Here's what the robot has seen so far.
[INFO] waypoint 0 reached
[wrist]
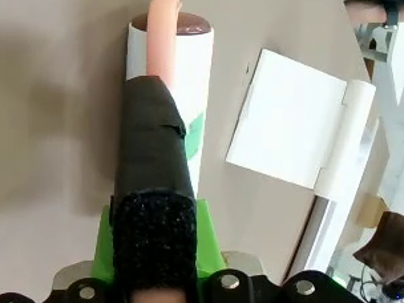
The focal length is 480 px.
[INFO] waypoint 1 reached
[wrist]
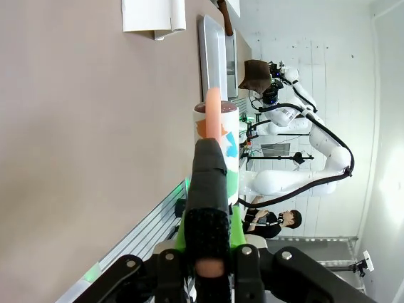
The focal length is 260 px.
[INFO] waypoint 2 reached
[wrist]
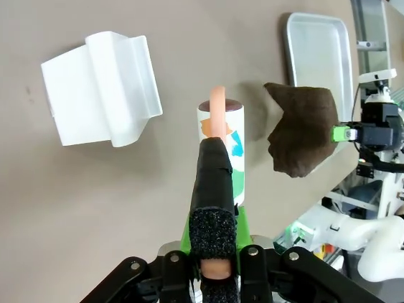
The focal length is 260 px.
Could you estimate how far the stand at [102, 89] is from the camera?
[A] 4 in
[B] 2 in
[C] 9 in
C
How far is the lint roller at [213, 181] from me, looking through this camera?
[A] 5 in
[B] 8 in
A
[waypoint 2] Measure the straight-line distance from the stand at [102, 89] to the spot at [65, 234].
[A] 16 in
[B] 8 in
B
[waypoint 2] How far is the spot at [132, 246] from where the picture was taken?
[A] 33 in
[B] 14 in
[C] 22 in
B
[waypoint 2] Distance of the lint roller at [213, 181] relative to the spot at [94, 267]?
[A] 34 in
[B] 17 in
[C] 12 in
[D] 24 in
C
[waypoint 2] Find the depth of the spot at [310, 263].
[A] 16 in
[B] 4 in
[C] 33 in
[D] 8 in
B
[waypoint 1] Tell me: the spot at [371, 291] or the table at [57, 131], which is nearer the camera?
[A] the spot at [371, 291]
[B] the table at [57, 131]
B
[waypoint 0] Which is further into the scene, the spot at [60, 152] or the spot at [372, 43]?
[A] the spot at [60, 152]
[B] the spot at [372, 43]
B
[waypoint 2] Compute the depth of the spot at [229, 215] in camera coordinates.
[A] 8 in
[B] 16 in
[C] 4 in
C
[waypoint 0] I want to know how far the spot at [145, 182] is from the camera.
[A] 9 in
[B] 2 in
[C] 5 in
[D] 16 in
C
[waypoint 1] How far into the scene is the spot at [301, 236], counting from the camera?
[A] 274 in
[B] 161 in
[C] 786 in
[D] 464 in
B
